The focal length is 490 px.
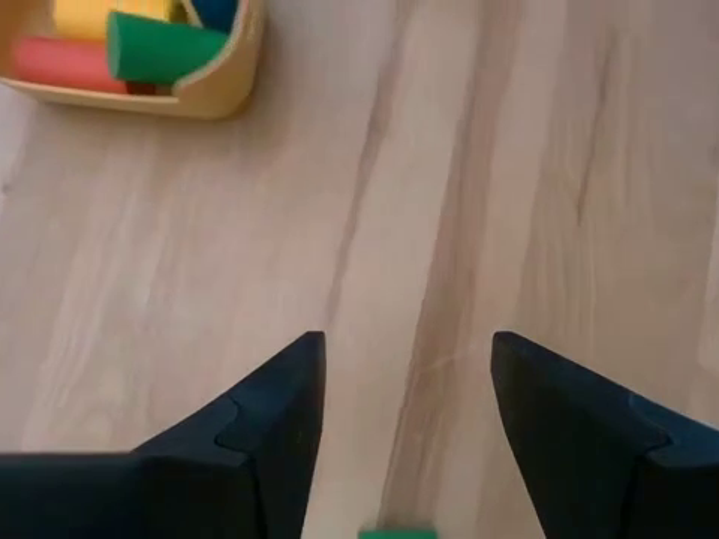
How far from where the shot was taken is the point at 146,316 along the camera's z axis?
25.1 centimetres

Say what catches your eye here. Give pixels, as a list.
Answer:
- green block (397,530)

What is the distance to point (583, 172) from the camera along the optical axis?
255 mm

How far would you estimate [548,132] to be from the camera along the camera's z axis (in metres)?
0.259

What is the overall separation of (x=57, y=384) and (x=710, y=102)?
37.5cm

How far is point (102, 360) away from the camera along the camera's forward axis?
0.815 ft

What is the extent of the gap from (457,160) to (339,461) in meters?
0.166

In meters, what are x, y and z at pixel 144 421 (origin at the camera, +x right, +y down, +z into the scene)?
(-0.109, 0.077, 0.244)

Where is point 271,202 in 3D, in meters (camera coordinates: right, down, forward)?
(-0.046, -0.035, 0.258)

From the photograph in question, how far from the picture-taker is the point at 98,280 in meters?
0.254

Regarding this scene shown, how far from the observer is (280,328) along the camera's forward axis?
249 mm

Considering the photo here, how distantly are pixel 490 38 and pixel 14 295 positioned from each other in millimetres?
292

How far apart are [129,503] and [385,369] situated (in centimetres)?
21.4

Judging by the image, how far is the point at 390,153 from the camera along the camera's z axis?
10.22 inches

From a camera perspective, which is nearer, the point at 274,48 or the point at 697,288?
the point at 697,288

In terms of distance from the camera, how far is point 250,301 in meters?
0.251

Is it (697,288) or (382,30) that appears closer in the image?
(697,288)
